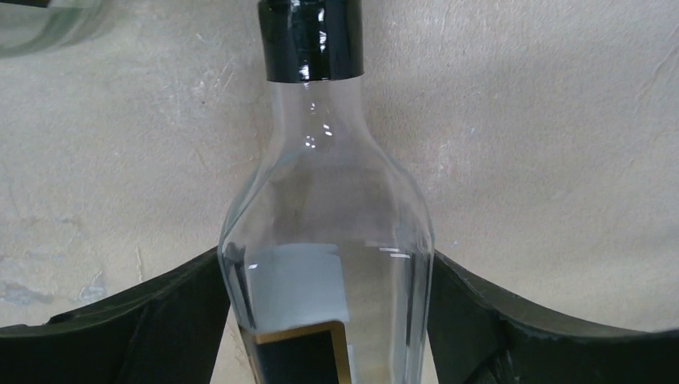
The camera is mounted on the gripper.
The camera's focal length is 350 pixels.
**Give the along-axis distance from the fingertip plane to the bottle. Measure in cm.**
0.6 centimetres

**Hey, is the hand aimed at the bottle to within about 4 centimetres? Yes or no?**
yes

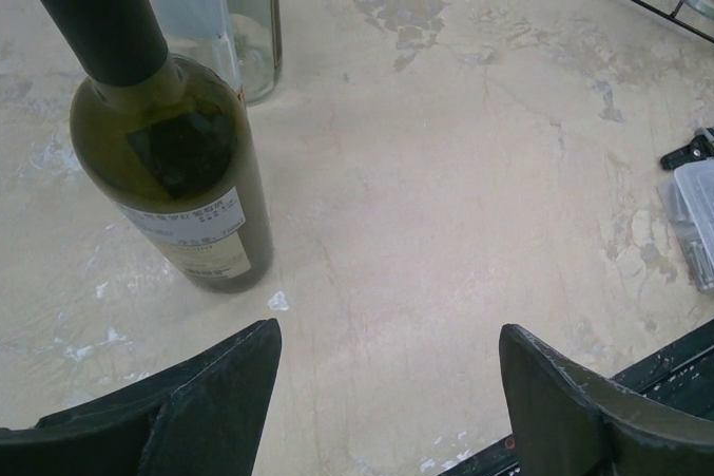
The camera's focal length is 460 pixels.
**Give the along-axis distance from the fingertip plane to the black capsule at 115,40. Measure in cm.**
6.2 centimetres

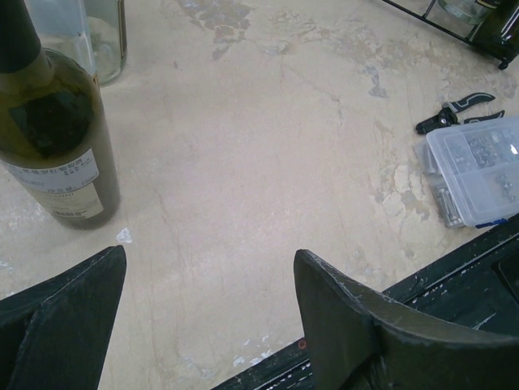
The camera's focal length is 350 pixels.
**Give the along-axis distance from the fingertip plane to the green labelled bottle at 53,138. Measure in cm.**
7.5 centimetres

